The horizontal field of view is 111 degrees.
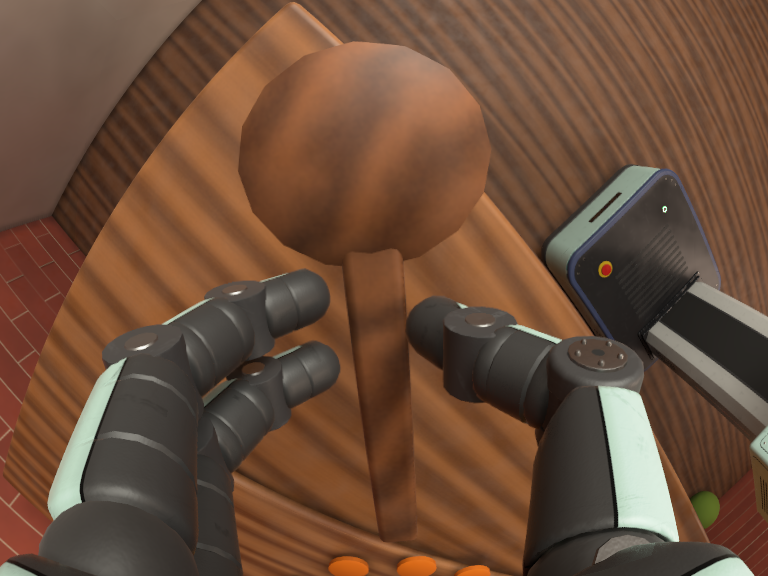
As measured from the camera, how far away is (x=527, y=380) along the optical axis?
0.326ft

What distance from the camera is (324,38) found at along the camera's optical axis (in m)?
0.252

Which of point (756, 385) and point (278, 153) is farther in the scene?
point (756, 385)

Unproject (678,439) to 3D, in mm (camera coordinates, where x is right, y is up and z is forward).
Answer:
(1560, -802, 1583)

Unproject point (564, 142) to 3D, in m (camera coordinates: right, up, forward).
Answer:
(0.580, 0.468, 1.123)

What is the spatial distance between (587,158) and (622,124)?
19.6 cm

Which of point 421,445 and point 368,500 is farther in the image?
point 368,500

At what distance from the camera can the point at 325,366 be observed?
14.7 cm

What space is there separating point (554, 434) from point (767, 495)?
28.71 inches

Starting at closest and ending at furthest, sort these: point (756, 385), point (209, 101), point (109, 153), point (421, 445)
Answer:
point (209, 101)
point (421, 445)
point (756, 385)
point (109, 153)

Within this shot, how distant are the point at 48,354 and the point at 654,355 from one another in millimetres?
1472

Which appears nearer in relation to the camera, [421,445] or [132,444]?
[132,444]

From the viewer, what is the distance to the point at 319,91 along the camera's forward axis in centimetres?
12.7

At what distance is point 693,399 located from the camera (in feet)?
4.915

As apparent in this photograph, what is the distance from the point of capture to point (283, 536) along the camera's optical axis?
1.299 ft

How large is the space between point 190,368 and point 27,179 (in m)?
1.366

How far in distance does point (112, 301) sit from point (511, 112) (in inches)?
45.48

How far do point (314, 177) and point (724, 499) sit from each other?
3395 mm

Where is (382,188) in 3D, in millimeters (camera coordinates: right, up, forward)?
(-1, 36, 140)

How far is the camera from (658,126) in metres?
1.096

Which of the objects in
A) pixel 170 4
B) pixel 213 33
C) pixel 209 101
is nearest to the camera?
pixel 209 101

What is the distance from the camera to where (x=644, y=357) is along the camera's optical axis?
1094 mm

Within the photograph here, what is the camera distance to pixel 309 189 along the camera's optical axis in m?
0.139
